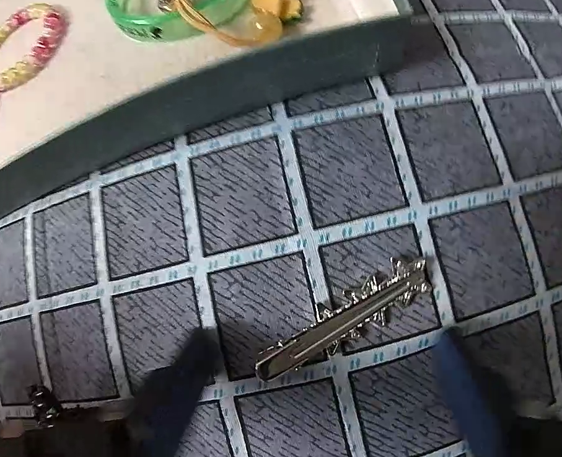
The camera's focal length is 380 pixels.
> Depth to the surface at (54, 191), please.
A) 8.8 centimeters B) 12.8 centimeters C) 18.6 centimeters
B
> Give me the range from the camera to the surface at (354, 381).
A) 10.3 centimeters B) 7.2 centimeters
A
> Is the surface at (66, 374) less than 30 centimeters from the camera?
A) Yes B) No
A
